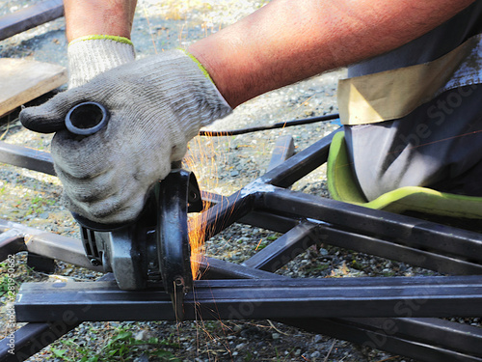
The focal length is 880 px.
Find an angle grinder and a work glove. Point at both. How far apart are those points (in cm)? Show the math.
Angle grinder: at (148, 233), depth ≈ 76.2 cm
Work glove: at (128, 133), depth ≈ 68.6 cm
Gap across the image ≈ 8.2 cm
Depth gap = 76.2 - 68.6 = 7.6 cm
Total distance = √(gap across the image² + depth gap²) = √(8.2² + 7.6²) = 11.2 cm
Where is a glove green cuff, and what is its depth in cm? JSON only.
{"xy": [102, 38], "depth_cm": 87.1}
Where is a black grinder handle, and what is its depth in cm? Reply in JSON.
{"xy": [87, 119], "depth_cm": 69.2}
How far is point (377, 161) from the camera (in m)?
1.013
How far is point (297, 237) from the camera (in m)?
0.932
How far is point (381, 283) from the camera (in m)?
0.769
